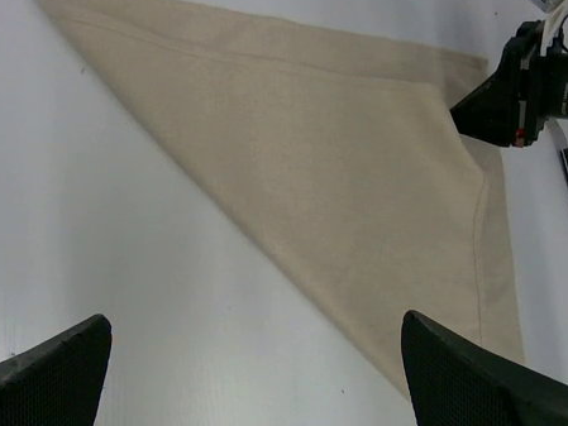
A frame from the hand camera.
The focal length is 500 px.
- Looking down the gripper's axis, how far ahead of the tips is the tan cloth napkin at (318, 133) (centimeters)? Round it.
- Approximately 32 cm.
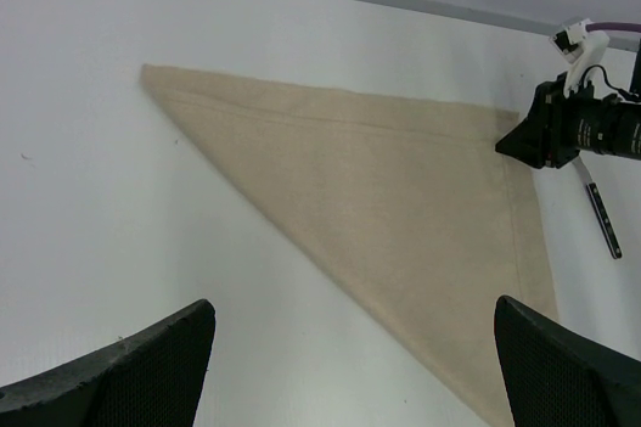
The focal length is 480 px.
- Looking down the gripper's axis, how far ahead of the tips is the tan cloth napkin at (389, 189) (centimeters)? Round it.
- Approximately 32 cm.
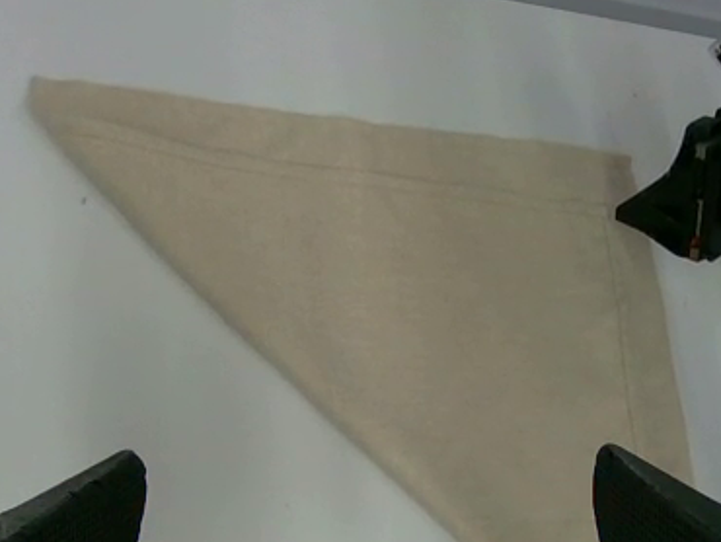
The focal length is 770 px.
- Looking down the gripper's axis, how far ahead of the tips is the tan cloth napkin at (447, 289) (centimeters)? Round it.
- Approximately 32 cm.
